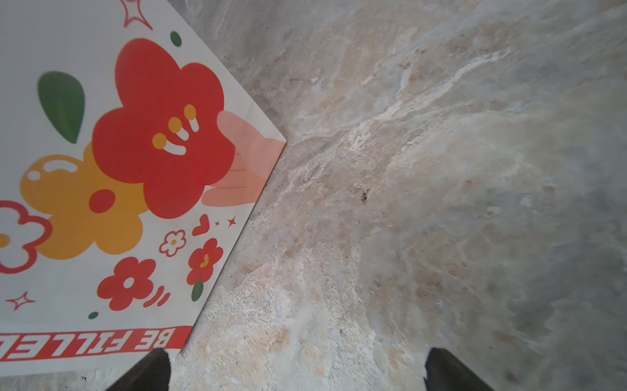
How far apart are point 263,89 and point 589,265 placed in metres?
0.29

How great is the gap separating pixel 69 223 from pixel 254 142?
128 millimetres

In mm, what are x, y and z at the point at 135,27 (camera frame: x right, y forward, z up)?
(-87, 127, 76)

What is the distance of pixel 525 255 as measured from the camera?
150mm

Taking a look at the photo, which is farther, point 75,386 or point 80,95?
point 75,386

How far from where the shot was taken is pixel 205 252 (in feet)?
0.68

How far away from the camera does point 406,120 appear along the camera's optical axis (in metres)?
0.21

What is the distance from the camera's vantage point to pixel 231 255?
0.764 ft

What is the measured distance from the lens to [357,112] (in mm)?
231

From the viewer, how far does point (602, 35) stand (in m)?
0.18

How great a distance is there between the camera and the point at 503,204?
0.537 ft

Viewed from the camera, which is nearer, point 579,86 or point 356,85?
point 579,86

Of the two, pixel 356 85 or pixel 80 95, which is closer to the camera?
pixel 80 95

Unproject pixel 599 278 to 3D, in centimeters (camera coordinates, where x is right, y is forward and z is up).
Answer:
(14.0, 13.6, -3.9)

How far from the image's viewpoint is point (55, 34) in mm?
106

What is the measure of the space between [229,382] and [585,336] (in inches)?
8.60

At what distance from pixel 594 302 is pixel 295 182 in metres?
0.19

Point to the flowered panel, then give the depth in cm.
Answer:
(57, 165), 11.8 cm
